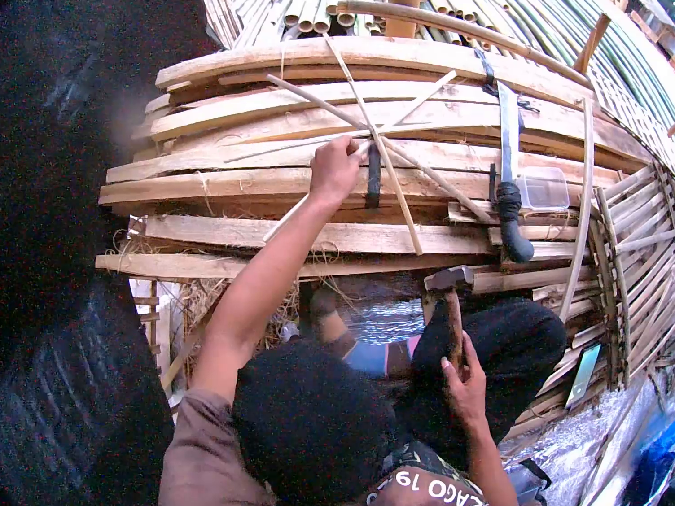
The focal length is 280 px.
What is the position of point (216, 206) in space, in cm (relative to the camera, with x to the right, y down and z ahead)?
(-23.5, -8.9, 49.4)

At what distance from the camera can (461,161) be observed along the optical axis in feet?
1.44

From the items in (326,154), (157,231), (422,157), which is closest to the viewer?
(326,154)

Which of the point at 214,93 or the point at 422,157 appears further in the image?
the point at 214,93

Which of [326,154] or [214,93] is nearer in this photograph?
[326,154]

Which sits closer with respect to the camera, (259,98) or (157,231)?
(259,98)

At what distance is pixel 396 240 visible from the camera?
0.47m

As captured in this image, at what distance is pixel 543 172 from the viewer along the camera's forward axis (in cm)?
39.0

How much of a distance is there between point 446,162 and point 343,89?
0.809ft

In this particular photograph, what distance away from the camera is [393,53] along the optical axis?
0.45 m

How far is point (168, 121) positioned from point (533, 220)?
762 millimetres

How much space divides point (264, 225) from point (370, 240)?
0.642ft

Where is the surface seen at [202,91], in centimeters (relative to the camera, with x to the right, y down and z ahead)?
(-33.5, -38.9, 52.6)

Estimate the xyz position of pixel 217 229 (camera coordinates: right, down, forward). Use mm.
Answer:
(-231, -44, 495)

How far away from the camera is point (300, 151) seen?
46.4cm

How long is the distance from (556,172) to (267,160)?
545mm

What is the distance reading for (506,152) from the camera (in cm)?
41.9

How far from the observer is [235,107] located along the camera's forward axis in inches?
18.20

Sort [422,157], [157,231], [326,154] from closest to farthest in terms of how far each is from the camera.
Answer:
[326,154] → [422,157] → [157,231]

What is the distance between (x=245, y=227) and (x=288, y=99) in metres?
0.26

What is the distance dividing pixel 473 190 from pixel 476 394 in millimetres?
347

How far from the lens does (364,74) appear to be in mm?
451

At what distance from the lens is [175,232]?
0.50m
